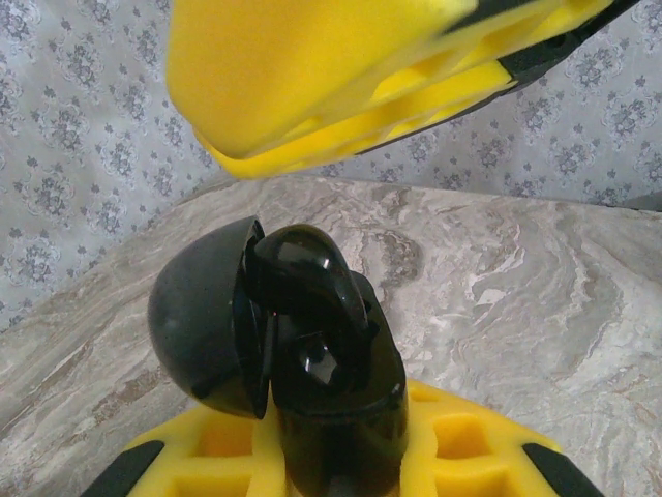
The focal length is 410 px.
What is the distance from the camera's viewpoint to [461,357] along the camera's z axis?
1.218ft

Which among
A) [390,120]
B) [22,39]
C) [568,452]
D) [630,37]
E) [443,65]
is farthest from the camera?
[630,37]

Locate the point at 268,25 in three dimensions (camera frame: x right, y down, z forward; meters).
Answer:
(-0.008, -0.025, 0.045)

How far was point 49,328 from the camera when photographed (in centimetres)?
45.3

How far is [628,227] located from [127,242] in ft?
2.233

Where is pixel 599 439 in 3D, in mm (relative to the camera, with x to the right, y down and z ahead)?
(196, 142, 299)

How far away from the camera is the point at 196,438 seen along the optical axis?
6.3 cm

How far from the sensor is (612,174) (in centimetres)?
59.8

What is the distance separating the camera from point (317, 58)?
4.4 centimetres

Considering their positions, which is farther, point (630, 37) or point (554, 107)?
point (554, 107)

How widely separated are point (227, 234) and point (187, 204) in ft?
2.120

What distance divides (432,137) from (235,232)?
0.657 meters

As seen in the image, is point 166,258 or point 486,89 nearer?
point 486,89

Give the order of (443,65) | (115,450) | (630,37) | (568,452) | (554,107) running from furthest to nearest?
(554,107) → (630,37) → (115,450) → (568,452) → (443,65)

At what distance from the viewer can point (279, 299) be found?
0.065 metres

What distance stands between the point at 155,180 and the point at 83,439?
0.429 m

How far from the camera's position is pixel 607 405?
12.58 inches

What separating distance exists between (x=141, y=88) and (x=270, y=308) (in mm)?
661

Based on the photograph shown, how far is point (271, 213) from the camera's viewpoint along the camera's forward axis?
62.2 centimetres

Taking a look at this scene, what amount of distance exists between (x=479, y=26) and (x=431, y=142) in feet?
2.214

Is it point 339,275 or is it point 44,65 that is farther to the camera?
point 44,65

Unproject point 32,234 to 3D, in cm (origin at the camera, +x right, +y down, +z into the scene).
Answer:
(-37.4, -1.8, 49.4)

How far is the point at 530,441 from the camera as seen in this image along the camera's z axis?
61mm
